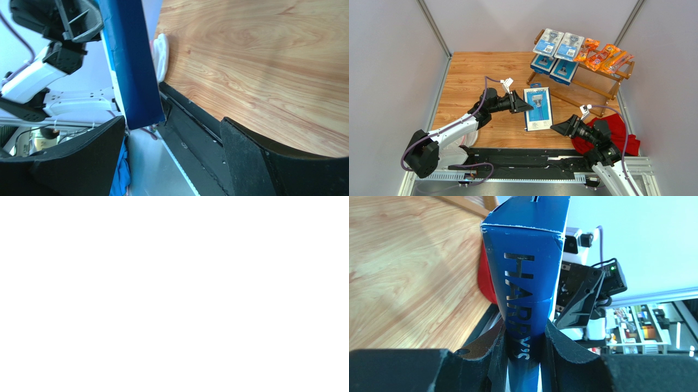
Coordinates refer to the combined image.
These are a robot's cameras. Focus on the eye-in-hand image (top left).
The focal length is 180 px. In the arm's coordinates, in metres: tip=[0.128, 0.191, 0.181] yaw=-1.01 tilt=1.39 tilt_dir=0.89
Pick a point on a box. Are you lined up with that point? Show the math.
Box: pixel (131, 65)
Where the gripper would land if it went straight down: (288, 130)
Gap right in the picture ≈ 0.007 m, after correcting for the viewing angle (in raw pixels, the point is left of the landing spot)
Gap up in the picture ≈ 0.036 m
Picture right, in the arm's axes = (cos(yaw), sin(yaw)) = (cos(-1.01), sin(-1.01)) = (0.532, -0.847)
Picture up, in the arm's axes = (-sin(yaw), cos(yaw)) = (0.847, 0.532)
Move = gap right × picture right + gap up × picture up = 0.007 × (0.532, -0.847) + 0.036 × (0.847, 0.532) = (0.034, 0.013) m
New position = tip + move = (0.128, 0.191) + (0.034, 0.013) = (0.162, 0.204) m
Distance to move = √(0.034² + 0.013²) = 0.036 m
Lined up (within 0.02 m)? 0.036 ≥ 0.02, so no
